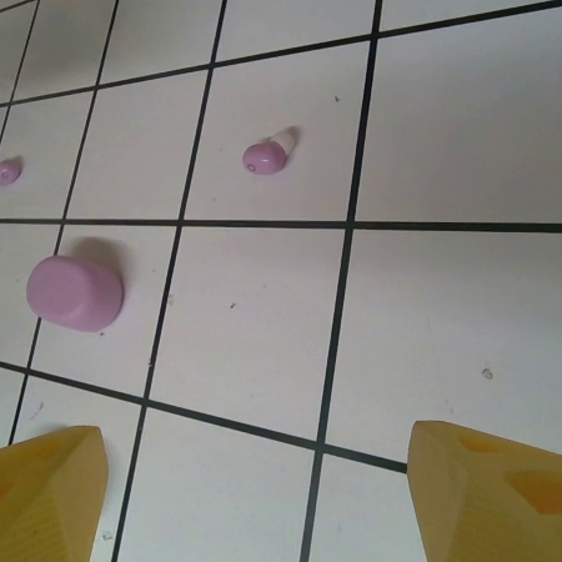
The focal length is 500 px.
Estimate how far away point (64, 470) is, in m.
0.076
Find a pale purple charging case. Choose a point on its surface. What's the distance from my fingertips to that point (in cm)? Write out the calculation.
Where the fingertips would meet: pixel (256, 449), depth ≈ 9.3 cm
Pale purple charging case: pixel (74, 292), depth ≈ 27.2 cm
Ahead = object depth − fingertip depth = 27.2 − 9.3 = 17.9 cm
Right of the fingertips ≈ -9.7 cm
Down from the fingertips ≈ -2.0 cm
Straight-line distance = √(ahead² + right² + down²) = √(17.9² + (-9.7)² + (-2.0)²) = 20.5 cm
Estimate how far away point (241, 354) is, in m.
0.241
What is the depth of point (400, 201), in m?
0.221
